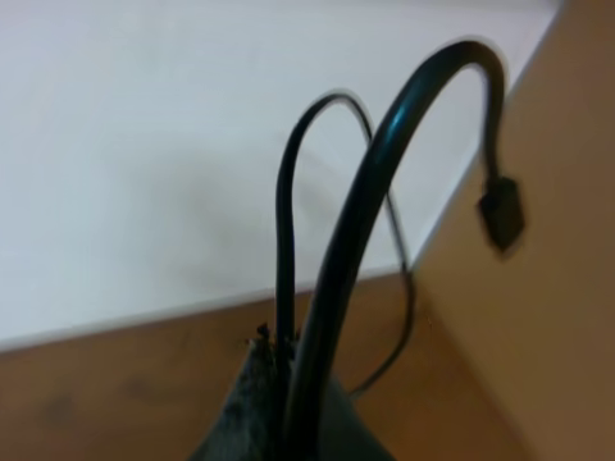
Compute the depth of point (x=172, y=356) in camera coordinates. Measure in cm. A rough figure will do.
Answer: 45 centimeters
In this picture, how far from the camera is point (x=18, y=266) in cm? A rough figure will do.
Answer: 33 centimeters
does point (x=19, y=350) sit closer to the lens than point (x=590, y=50) does
Answer: no
How far off is point (x=53, y=19) from whoever took this picture in cm? A rough figure will do.
Answer: 23 centimeters
How far does the camera sit from point (x=68, y=406) in cm? A rough figure will do.
Answer: 39 centimeters
